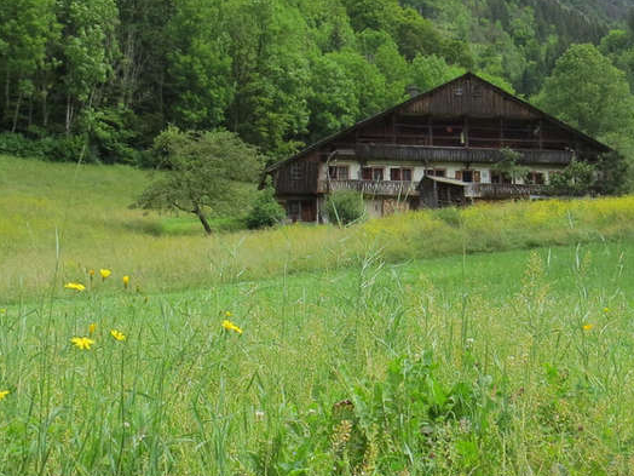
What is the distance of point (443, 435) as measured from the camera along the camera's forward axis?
2382mm

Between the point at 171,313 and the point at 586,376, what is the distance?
2480 millimetres

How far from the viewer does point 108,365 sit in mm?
2978

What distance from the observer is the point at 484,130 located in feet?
140

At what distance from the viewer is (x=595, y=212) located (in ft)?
78.6

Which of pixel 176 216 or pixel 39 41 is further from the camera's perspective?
pixel 39 41

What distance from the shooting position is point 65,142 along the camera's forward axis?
55108mm

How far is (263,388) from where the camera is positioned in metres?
2.80

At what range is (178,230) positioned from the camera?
3645cm

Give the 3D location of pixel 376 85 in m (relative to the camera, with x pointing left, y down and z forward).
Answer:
(-8.32, -20.62, 78.05)

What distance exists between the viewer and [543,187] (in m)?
38.8

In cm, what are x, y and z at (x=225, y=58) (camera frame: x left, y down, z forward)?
(993, -2019, 6633)

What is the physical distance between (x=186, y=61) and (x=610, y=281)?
6353 centimetres

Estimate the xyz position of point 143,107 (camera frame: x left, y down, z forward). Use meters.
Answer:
(19.05, -14.77, 67.25)

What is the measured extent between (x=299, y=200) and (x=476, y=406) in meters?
42.1

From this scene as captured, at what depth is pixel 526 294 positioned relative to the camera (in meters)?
3.99

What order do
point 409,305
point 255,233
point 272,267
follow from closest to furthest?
point 409,305 < point 272,267 < point 255,233

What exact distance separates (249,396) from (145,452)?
0.72 metres

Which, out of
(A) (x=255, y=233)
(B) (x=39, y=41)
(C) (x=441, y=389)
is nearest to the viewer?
(C) (x=441, y=389)

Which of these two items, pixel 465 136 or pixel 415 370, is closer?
pixel 415 370

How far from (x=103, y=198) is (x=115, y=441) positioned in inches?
1813

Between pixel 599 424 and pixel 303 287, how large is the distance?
3.23 m

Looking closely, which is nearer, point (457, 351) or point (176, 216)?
point (457, 351)
